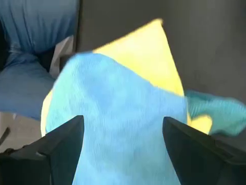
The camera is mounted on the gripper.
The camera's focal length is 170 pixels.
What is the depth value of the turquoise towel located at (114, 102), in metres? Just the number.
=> 0.168
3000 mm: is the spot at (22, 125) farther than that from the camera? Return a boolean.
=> false
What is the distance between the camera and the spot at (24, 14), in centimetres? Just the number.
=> 61.0
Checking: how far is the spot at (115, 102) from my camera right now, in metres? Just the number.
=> 0.168
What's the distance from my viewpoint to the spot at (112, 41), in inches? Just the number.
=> 9.0
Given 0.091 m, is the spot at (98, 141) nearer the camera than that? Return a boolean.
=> false
